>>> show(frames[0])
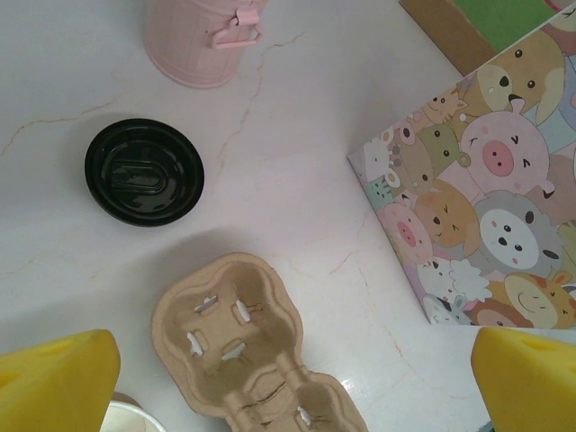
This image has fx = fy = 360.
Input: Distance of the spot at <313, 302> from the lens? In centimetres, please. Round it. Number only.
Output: 34
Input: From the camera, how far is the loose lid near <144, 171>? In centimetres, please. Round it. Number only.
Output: 29
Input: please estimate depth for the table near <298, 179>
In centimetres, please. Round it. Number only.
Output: 36
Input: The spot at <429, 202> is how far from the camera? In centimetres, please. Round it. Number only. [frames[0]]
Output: 32
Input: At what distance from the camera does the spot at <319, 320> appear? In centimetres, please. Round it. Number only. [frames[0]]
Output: 34
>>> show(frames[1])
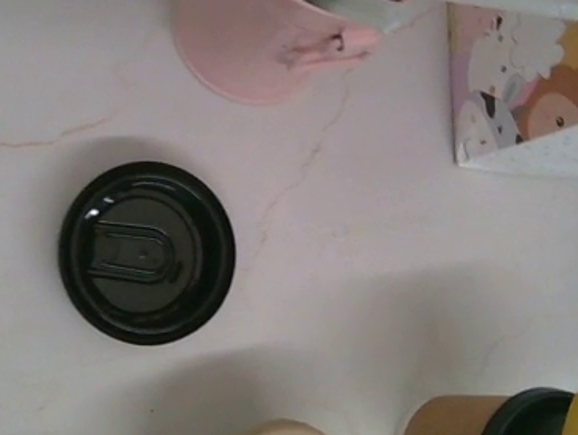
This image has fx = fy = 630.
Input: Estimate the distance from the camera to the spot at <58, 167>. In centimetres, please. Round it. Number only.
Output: 31
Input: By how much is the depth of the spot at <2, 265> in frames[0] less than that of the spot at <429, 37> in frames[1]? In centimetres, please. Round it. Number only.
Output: 18
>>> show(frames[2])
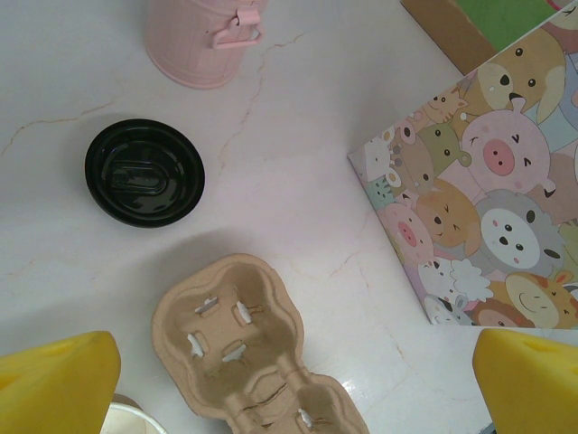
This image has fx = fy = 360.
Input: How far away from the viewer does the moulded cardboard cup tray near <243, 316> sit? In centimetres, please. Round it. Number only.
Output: 30
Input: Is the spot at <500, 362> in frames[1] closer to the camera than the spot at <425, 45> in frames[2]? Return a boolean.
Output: true
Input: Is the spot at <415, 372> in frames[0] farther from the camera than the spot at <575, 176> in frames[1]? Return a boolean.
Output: false
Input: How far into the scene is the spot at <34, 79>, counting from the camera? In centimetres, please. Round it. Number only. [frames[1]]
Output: 32
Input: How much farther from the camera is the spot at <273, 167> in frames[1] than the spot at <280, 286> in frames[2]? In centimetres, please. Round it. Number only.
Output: 8
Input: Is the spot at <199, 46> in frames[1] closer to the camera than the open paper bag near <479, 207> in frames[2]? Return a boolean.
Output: false
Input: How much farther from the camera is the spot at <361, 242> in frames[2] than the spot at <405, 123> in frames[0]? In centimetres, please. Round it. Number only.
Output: 7
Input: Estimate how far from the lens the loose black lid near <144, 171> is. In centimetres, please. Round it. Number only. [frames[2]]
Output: 29
